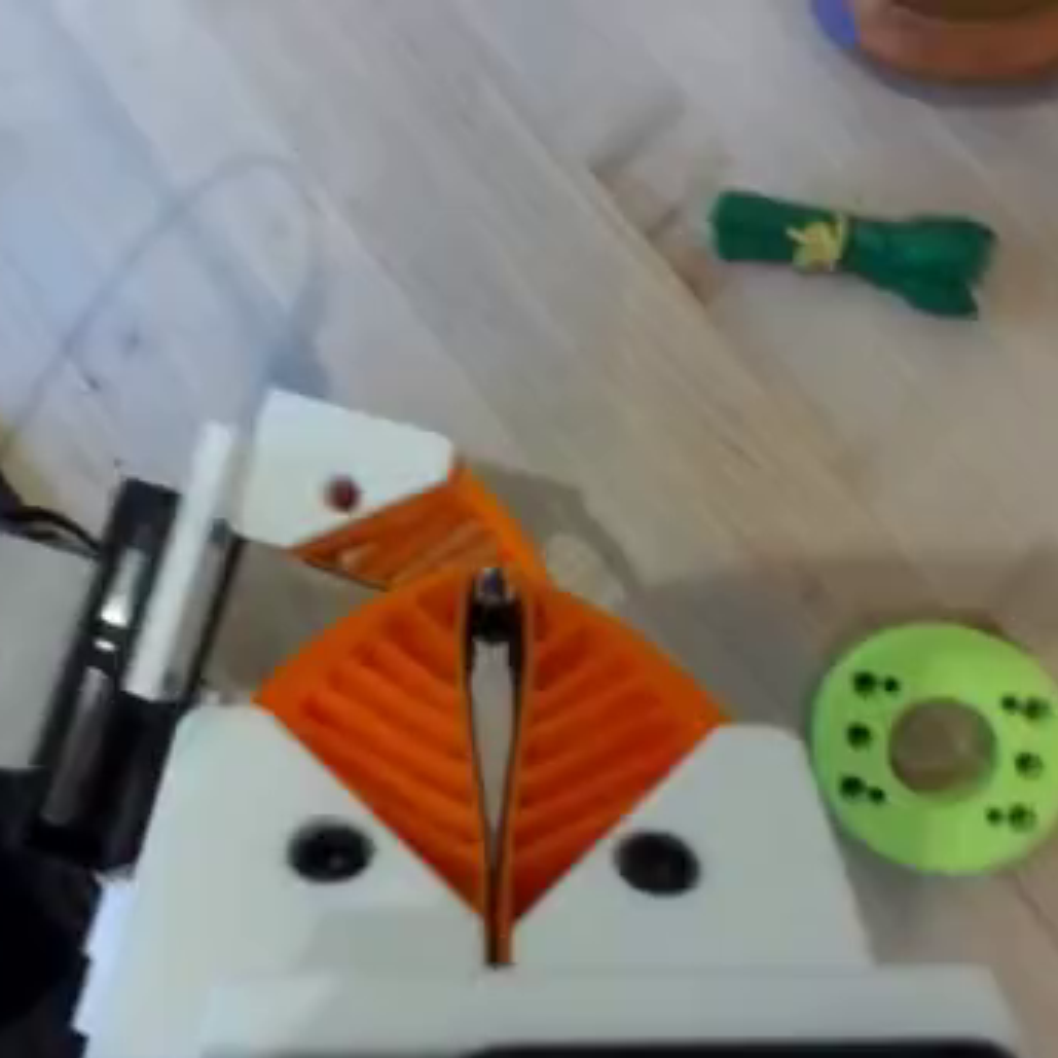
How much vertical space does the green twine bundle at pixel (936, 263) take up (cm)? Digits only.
2.6
